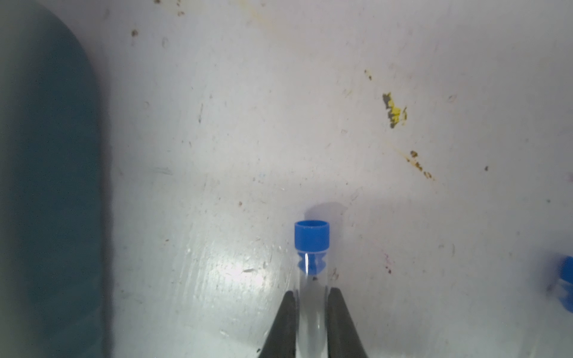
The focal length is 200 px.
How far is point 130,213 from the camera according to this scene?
10.3cm

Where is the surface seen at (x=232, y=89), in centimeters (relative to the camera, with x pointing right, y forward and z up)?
(-3.3, 9.6, 4.4)

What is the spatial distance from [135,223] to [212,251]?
0.04 m

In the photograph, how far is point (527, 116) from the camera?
0.279 ft

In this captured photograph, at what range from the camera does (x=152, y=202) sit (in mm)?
102

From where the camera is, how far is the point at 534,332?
3.44 inches

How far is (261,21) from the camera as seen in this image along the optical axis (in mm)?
94

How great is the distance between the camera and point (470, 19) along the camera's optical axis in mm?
86

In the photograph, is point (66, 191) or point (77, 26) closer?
point (66, 191)

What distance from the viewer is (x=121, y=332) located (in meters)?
0.10

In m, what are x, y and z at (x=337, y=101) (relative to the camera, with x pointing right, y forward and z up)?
(0.018, 0.092, 0.037)

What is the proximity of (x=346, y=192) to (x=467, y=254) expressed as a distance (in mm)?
59

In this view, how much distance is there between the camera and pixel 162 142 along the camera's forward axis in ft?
0.33

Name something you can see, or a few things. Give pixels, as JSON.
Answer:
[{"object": "blue cap", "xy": [312, 235]}]

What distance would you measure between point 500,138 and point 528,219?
0.04 m

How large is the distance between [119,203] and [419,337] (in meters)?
0.16
